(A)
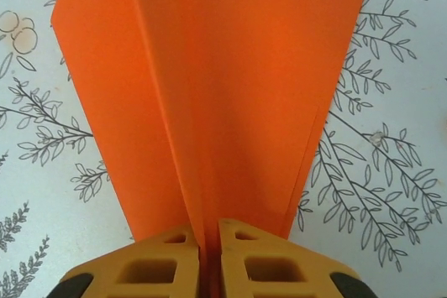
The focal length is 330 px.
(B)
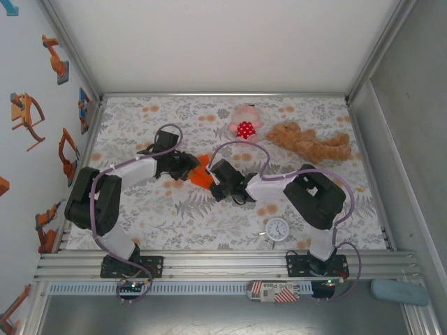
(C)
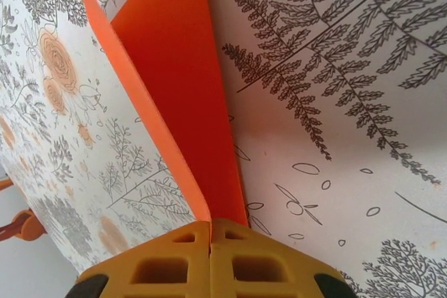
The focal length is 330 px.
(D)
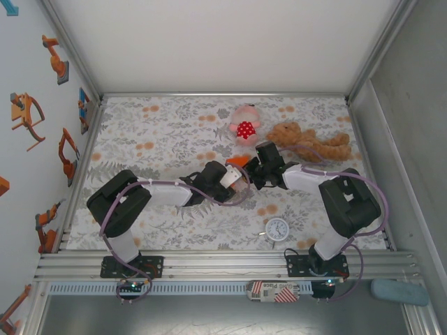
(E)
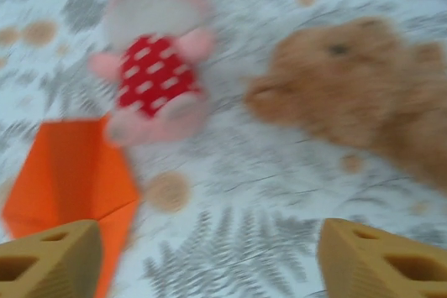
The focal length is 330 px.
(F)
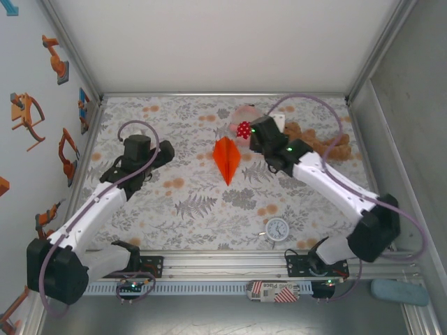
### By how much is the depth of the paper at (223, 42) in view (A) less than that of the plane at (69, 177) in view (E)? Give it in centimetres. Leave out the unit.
20

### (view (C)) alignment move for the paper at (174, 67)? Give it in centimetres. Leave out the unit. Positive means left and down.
[1, -4]

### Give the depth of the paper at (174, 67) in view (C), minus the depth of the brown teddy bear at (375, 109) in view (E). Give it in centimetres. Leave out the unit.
-15

